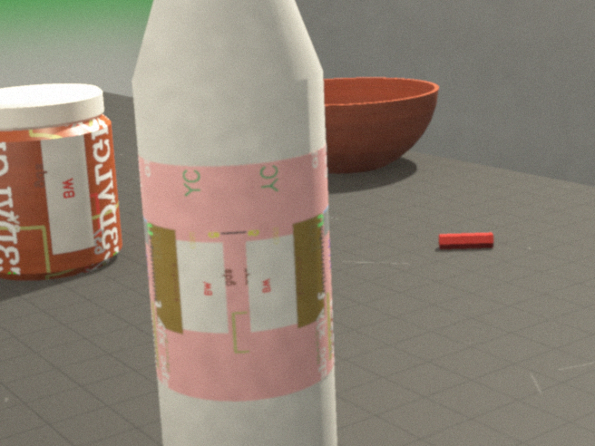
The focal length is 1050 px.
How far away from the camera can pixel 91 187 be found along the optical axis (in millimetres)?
584

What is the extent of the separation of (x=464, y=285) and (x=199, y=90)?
0.281 m

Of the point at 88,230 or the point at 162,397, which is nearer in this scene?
the point at 162,397

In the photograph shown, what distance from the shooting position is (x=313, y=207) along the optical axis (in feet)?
1.063

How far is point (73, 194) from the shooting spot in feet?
1.892

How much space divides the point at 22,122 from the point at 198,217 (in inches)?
11.05

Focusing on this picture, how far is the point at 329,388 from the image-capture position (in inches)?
13.64

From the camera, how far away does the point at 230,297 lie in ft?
1.042

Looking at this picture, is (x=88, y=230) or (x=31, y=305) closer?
(x=31, y=305)

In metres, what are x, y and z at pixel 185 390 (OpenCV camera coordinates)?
(-0.036, 0.053, 0.332)

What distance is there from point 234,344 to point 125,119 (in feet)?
2.755

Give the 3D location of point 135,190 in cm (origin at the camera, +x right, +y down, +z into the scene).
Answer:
(-12.3, -2.5, 79.4)

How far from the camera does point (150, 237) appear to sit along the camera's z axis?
1.080 feet

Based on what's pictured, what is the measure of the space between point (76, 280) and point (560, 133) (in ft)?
2.087

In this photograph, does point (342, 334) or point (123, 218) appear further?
point (123, 218)

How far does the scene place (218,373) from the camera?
0.325 metres

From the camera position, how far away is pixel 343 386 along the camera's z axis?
431 millimetres

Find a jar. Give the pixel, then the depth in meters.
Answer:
(40, 181), 0.567 meters
